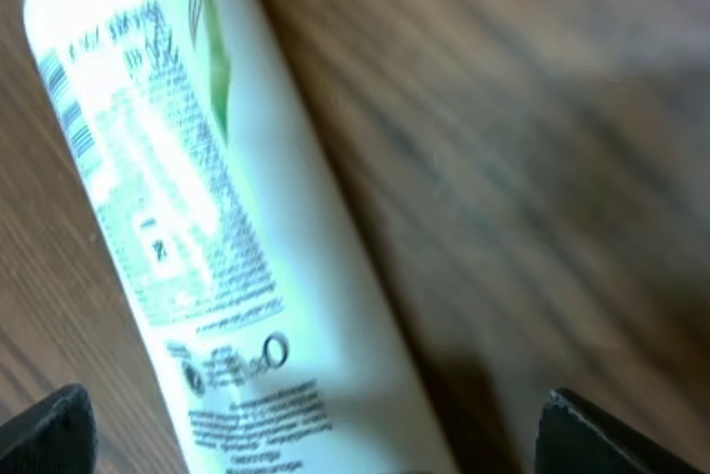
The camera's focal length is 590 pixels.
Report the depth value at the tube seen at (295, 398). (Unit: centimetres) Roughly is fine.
about 11 cm
